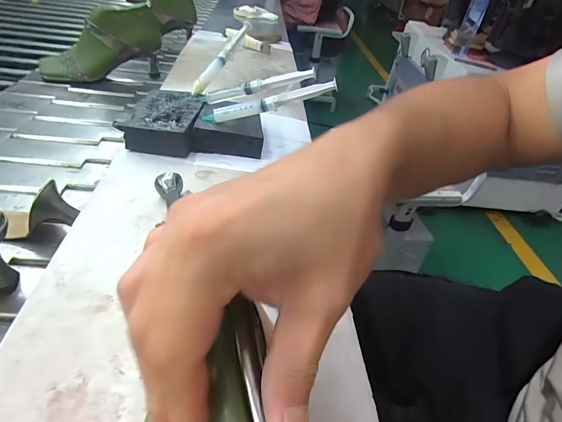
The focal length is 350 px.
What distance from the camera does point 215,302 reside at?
0.127 m

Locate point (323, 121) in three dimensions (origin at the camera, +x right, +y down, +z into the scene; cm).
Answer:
(31.1, -64.6, 250.9)

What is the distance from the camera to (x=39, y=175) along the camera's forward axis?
1.494 feet

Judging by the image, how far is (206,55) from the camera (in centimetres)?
76.4

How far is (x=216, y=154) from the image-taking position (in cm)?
44.1

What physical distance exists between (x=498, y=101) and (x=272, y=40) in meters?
0.728

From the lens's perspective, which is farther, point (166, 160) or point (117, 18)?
point (117, 18)

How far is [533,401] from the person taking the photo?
318 millimetres

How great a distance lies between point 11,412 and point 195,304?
0.555 ft

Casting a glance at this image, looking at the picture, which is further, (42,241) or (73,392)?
(42,241)

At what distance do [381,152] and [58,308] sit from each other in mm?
252

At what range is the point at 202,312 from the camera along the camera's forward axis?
0.126 m

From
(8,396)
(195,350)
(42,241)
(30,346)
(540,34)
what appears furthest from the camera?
(540,34)

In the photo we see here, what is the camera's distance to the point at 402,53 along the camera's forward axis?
1.772 metres

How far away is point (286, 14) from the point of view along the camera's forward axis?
2.189 meters

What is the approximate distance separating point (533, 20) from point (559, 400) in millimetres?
1332

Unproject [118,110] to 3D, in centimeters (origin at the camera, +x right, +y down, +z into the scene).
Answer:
(-29.9, -18.5, 63.6)

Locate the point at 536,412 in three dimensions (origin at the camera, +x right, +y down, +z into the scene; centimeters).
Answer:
(22.6, 17.7, 30.5)

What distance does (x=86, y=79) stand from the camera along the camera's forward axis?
0.697 m

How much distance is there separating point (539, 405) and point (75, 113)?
743 mm

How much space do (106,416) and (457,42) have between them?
1662 mm

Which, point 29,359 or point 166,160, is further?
point 166,160

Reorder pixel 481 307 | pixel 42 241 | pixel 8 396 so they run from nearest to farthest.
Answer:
pixel 8 396 → pixel 42 241 → pixel 481 307
